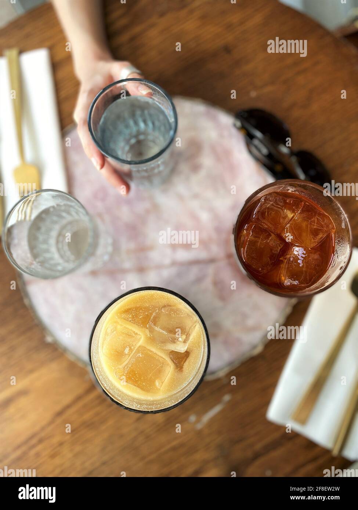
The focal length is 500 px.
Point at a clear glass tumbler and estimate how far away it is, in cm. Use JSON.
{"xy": [135, 130], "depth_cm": 48.2}
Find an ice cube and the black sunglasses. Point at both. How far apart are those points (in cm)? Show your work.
Ice cube: at (260, 248), depth ≈ 42.7 cm
Black sunglasses: at (277, 147), depth ≈ 48.5 cm
Gap across the image ≈ 10.2 cm
Depth gap = 48.5 - 42.7 = 5.8 cm
Distance = √(gap across the image² + depth gap²) = √(10.2² + 5.8²) = 11.7 cm
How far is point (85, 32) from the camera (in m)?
0.469
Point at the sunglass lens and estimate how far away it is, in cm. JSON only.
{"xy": [264, 124], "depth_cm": 47.0}
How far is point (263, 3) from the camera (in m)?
0.484
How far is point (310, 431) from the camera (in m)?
0.476
